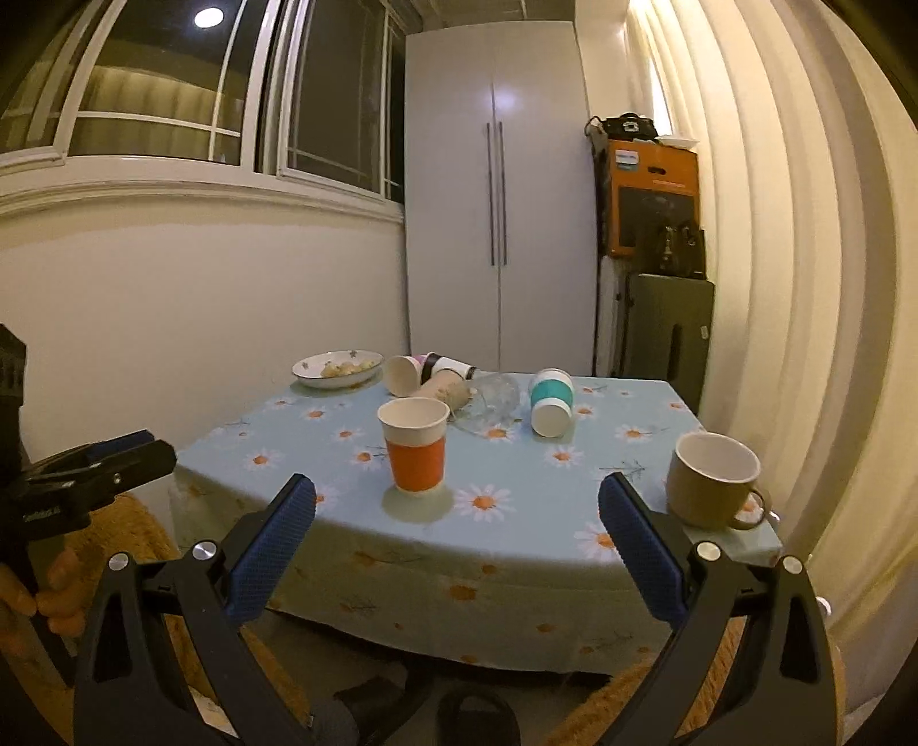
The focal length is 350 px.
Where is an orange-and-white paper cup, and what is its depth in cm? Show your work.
Pixel: (412, 465)
Edges: (405, 492), (415, 397)
Size in pixels = √((415 − 405)² + (492 − 397)²) = 96 px
Physical size ≈ 10.3 cm
Depth = focal length × physical size / size in pixels = 350 × 10.3 / 96 = 37.6 cm
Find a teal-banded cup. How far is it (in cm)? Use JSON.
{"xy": [552, 387], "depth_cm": 48.9}
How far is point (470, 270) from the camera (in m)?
1.77
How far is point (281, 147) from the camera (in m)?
0.84
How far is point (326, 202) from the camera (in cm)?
111.8
